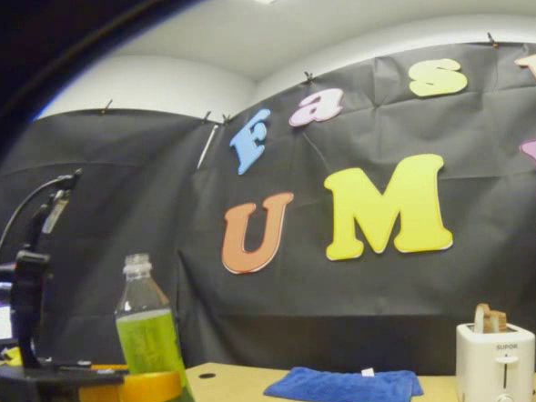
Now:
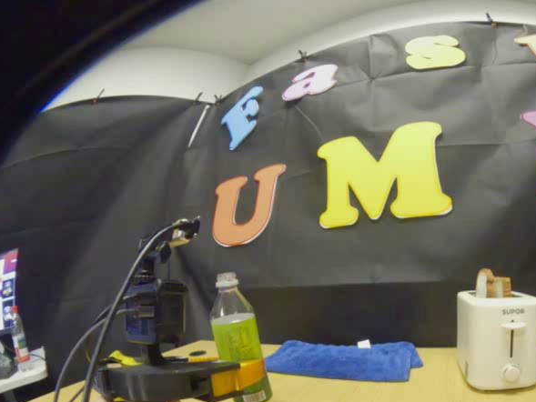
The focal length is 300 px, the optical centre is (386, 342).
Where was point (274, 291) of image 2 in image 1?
[282, 319]
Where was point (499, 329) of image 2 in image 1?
[493, 363]
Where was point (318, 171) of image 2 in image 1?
[325, 202]
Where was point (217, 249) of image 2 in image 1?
[226, 276]
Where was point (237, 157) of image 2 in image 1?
[246, 183]
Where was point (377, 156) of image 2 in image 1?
[381, 189]
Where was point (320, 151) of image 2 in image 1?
[327, 182]
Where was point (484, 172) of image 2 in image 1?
[484, 205]
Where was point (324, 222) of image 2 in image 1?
[330, 254]
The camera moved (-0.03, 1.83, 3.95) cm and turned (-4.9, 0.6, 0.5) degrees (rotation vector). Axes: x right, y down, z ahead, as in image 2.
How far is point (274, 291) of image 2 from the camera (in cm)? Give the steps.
In image 1: (282, 319)
Lens distortion: too large to triangulate
Depth by eye: about 88.1 cm
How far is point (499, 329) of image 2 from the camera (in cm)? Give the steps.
In image 1: (493, 363)
Lens distortion: too large to triangulate
Depth by eye: about 44.7 cm
